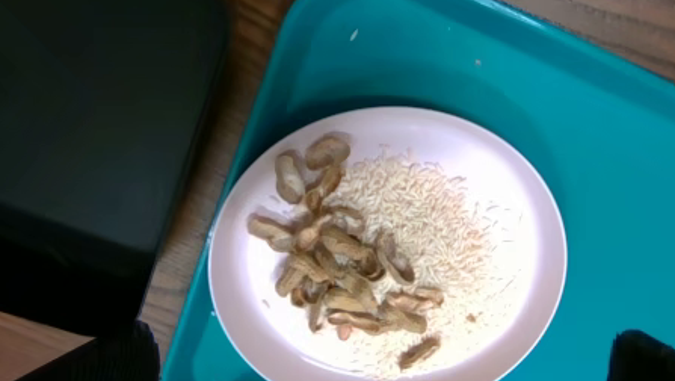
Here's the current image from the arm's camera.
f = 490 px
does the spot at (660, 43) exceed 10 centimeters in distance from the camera yes
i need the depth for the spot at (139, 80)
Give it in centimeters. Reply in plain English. I'd estimate 24.0 centimeters.
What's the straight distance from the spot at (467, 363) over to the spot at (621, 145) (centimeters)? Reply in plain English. My estimate is 15.3 centimeters.
